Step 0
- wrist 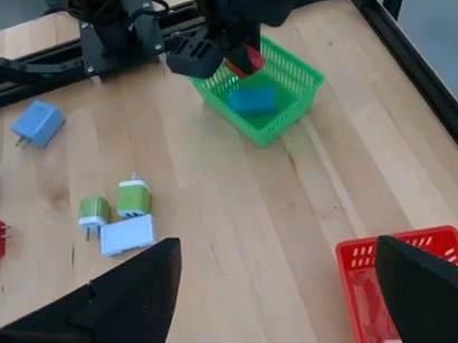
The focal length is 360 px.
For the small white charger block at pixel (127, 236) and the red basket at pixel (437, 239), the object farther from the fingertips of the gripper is the small white charger block.
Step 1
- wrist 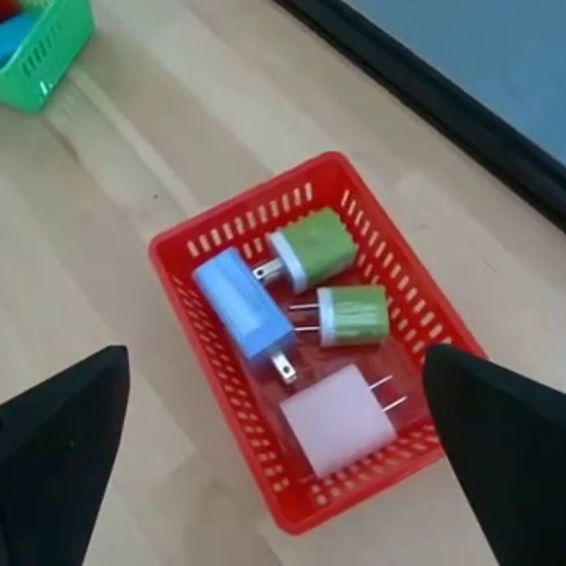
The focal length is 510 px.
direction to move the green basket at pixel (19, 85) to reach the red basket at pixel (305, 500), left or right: right
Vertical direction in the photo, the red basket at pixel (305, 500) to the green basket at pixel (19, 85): up.
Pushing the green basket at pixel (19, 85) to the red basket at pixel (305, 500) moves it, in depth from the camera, closer
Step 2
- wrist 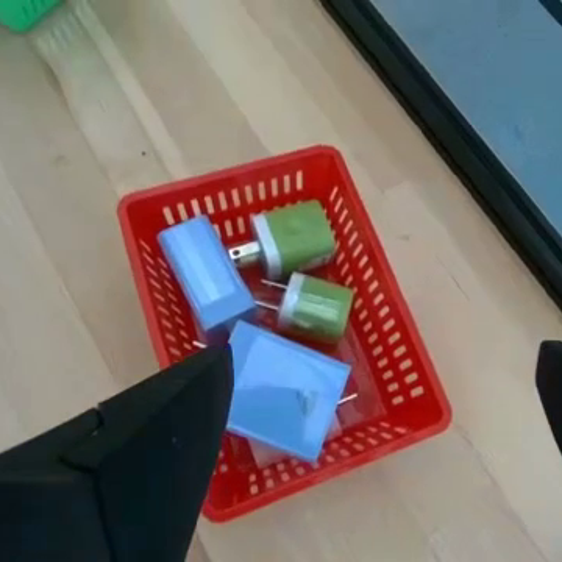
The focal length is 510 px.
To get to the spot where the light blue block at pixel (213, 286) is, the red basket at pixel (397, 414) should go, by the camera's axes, 3.5 inches to the left, 2.6 inches up and 0.9 inches back.
